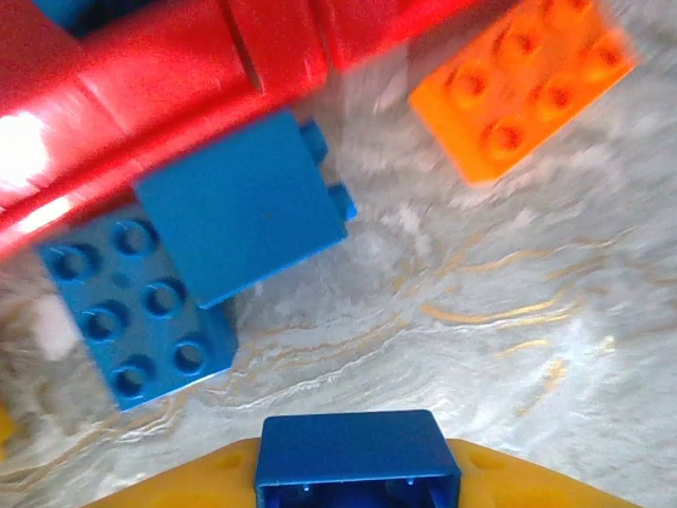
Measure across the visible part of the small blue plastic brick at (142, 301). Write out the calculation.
Actual size ≈ 4.7 cm
Opposite edges: (99, 218), (185, 385)
Size in the image = √((185 - 99)² + (385 - 218)²) = 188 px
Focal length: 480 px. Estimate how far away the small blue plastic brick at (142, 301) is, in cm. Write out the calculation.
Distance = focal length × actual size / size in the image = 480 × 4.7 / 188 = 12.0 cm
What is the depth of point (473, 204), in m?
0.144
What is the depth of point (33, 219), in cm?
10.1
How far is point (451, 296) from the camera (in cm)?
14.8
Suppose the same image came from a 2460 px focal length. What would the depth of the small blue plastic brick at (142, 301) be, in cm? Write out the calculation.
Distance = focal length × actual size / size in the image = 2460 × 4.7 / 188 = 61.5 cm
